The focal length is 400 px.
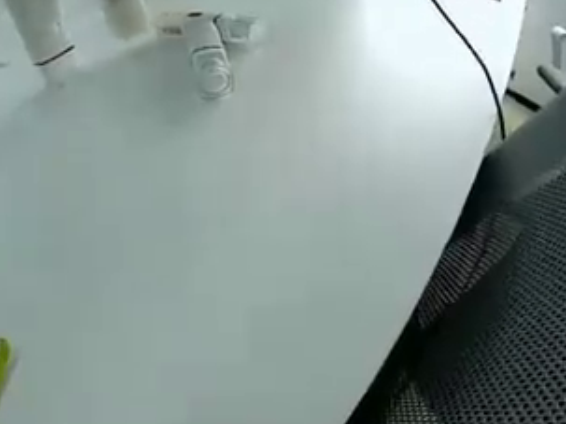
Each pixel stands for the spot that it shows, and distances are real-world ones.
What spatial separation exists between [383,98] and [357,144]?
78mm

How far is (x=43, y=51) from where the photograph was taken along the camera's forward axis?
31.4cm

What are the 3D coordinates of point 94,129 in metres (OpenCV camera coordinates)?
(-0.138, -0.070, 0.274)

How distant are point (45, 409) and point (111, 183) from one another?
0.141 metres

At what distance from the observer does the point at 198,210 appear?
21.0 cm

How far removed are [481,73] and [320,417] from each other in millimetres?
398

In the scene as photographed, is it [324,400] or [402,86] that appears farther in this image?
[402,86]

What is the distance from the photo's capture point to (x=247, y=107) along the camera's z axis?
0.286m

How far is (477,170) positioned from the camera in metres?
0.248

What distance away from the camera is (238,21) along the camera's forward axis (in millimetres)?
376

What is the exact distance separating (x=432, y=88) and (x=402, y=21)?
0.216 metres

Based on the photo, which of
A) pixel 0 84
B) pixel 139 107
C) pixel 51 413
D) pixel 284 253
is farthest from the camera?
pixel 0 84

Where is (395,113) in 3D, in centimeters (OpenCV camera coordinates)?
(8.6, -7.9, 28.9)

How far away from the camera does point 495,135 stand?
0.956 ft

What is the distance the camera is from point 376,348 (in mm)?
157

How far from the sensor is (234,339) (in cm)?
15.8

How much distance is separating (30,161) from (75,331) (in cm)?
16.5

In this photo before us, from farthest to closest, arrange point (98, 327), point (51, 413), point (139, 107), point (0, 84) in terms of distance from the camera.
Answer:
1. point (0, 84)
2. point (139, 107)
3. point (98, 327)
4. point (51, 413)

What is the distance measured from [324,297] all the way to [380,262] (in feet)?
0.118

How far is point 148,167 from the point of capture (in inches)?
9.35

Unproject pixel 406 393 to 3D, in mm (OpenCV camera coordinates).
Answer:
(57, 75, 154)

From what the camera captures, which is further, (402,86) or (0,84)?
(0,84)
